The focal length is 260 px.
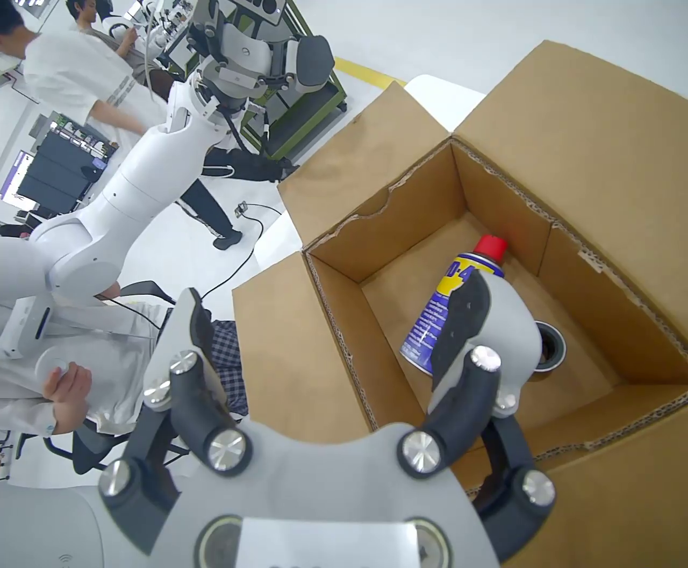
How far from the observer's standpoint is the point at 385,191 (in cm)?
32.2

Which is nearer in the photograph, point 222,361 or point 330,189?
point 330,189

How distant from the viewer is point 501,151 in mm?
240

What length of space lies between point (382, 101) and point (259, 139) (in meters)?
1.491

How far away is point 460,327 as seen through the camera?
0.092m

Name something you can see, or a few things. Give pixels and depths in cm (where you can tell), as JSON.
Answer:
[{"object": "box", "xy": [537, 162], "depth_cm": 21.5}, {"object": "can", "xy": [444, 307]}]

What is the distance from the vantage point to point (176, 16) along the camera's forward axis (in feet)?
5.669

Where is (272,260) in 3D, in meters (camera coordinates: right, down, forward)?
(-0.161, -0.034, 0.634)

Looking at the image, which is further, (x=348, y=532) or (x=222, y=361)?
(x=222, y=361)

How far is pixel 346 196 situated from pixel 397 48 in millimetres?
1990

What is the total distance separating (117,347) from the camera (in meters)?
0.720

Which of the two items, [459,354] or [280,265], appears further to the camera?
[280,265]

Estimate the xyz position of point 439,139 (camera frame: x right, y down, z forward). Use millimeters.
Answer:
(121, -159, 293)

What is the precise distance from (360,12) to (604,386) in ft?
9.574

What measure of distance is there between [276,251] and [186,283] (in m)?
1.567

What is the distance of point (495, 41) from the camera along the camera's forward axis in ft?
4.254

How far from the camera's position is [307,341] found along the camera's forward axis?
0.295 meters

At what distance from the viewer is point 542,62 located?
224 mm
